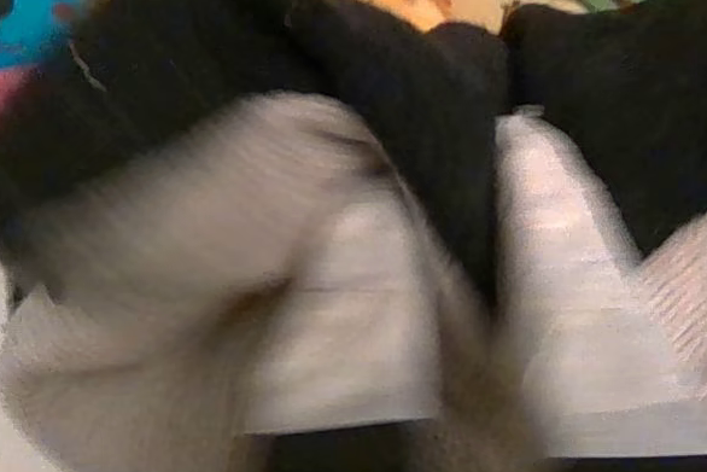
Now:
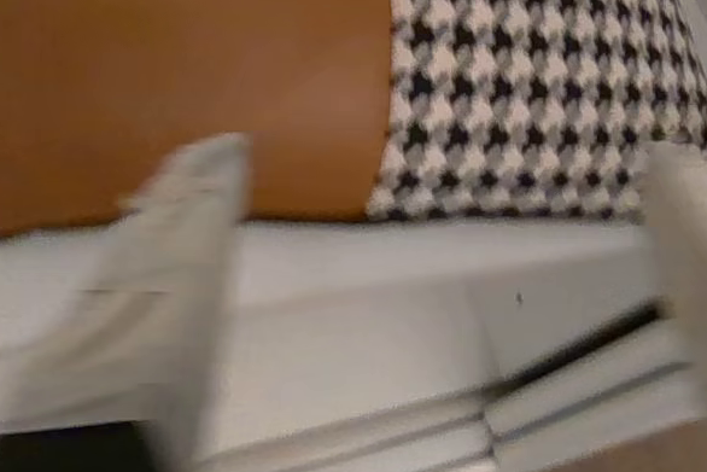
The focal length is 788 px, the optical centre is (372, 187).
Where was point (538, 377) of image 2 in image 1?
out of view
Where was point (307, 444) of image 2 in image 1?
out of view
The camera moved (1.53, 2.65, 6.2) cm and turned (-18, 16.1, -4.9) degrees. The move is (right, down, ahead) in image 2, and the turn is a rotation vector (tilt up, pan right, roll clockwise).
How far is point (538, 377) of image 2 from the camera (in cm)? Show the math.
In image 1: out of view, so can't triangulate
Estimated depth: about 87.3 cm
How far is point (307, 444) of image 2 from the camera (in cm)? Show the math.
In image 1: out of view, so can't triangulate
Estimated depth: about 83.1 cm
